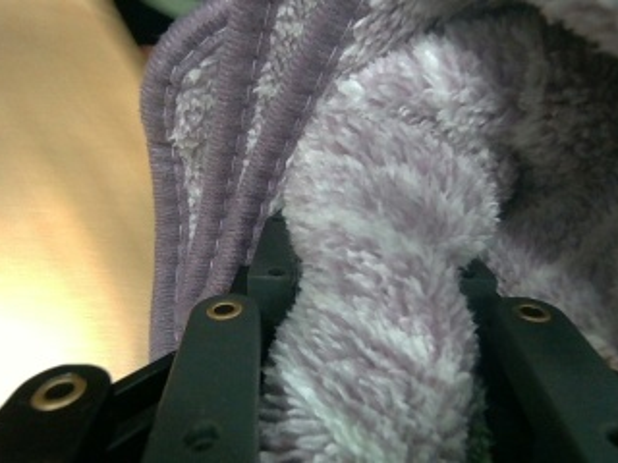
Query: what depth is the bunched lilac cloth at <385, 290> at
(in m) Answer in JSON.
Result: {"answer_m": 0.068}
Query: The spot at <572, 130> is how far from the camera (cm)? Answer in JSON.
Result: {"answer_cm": 7.9}
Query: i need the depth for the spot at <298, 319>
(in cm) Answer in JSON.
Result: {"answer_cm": 7.1}
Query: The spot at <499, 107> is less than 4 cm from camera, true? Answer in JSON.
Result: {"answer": false}
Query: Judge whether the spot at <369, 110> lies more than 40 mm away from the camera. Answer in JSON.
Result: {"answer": true}
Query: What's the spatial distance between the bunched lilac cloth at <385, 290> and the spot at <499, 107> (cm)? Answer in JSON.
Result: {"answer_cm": 4.3}
